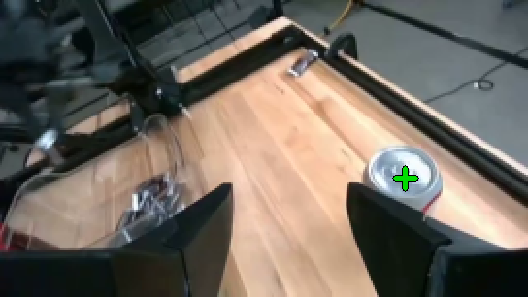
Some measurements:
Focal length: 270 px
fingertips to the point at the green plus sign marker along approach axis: 0.104 m.
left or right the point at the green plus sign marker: Right.
